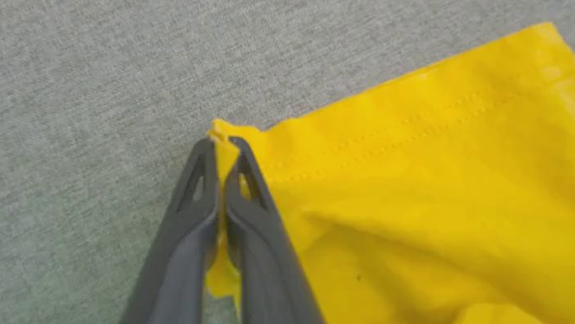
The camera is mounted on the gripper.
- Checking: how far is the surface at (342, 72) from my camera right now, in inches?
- 4.7 inches
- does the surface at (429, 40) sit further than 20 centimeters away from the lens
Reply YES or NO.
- NO
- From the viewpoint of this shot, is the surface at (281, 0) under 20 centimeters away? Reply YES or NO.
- YES
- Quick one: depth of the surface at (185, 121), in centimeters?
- 10.6 centimeters
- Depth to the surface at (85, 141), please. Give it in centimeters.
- 10.0 centimeters
